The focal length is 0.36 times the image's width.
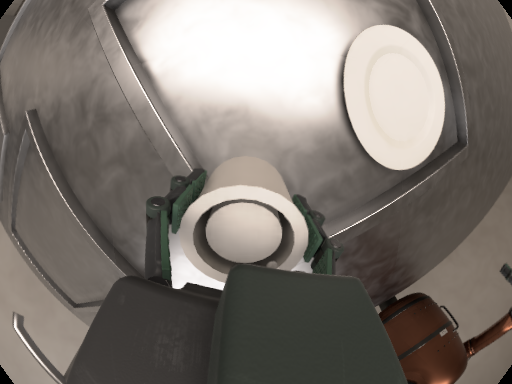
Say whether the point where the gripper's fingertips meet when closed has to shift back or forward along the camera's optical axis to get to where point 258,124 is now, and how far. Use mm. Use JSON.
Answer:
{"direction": "forward", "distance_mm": 75}

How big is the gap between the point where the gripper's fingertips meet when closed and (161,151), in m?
0.144

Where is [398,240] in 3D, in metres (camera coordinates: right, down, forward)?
(0.351, 0.119, 0.354)

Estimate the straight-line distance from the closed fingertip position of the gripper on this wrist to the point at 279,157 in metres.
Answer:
0.119

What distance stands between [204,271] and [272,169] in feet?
0.371

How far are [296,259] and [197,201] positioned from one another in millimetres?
88

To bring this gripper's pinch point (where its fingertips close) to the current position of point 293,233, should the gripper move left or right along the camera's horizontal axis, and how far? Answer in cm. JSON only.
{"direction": "right", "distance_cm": 3.5}

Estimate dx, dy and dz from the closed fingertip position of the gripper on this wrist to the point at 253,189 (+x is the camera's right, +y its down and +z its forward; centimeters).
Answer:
(0.6, -0.9, -5.9)

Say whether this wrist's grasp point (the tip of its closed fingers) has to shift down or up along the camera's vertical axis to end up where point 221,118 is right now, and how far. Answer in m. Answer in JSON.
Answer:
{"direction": "up", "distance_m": 0.110}

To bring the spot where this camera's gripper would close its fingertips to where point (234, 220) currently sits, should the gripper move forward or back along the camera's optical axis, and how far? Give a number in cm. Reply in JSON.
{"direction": "back", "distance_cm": 3.7}

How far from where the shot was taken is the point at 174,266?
0.359m

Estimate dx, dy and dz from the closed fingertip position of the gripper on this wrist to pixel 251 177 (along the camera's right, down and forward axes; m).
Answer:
(0.004, -0.018, -0.038)

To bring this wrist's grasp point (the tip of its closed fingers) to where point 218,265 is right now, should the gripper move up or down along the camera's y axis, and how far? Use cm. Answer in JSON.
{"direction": "down", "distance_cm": 5.6}

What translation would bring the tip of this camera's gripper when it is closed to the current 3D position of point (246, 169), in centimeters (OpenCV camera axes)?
(-0.1, -2.6, -2.2)

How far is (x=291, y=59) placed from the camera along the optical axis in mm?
208

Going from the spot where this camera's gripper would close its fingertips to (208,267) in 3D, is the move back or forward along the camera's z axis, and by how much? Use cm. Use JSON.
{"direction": "back", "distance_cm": 3.0}

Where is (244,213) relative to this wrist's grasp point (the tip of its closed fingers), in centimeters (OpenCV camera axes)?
(-0.1, 0.8, -3.9)

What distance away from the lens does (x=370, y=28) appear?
165mm

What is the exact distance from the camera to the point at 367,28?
166 millimetres

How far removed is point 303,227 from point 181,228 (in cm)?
8.6
